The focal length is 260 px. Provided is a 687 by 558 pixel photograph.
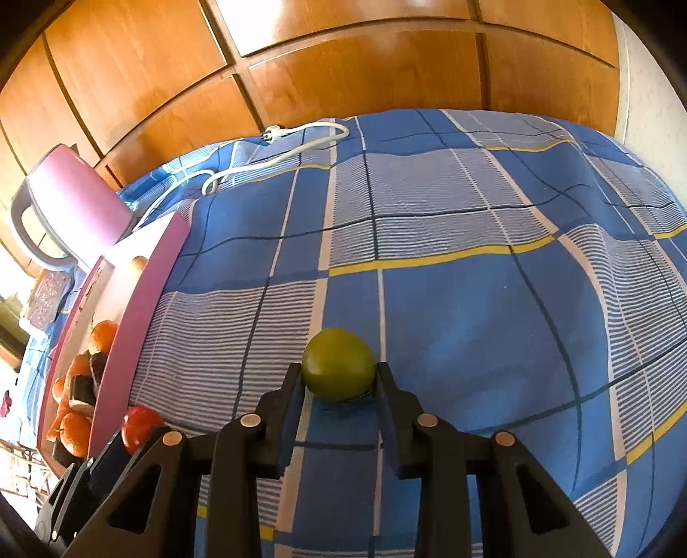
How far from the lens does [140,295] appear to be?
0.591ft

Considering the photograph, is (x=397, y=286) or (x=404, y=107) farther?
(x=404, y=107)

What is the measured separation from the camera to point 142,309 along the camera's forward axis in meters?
0.18

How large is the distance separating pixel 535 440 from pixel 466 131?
0.33 m

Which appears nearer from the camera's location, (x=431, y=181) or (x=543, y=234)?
(x=543, y=234)

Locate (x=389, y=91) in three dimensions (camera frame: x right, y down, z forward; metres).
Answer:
(0.081, -0.327, 0.315)

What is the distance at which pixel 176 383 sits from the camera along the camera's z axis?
0.15 m

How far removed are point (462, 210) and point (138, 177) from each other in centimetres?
62.0

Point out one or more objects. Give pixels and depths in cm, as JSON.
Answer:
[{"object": "green fruit", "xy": [338, 364], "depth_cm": 10.6}]

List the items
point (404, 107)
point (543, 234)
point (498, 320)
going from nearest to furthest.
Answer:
1. point (498, 320)
2. point (543, 234)
3. point (404, 107)

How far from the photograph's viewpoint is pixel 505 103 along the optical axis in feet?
0.95

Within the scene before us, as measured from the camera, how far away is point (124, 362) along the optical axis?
0.15 meters

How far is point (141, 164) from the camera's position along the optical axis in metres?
0.39

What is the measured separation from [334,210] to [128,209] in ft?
1.33

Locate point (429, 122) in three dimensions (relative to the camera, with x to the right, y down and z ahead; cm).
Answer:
(12.1, -23.4, 27.7)

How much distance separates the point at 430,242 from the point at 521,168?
0.15 metres

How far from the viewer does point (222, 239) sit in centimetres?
23.3

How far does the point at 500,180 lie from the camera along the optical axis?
0.19 m
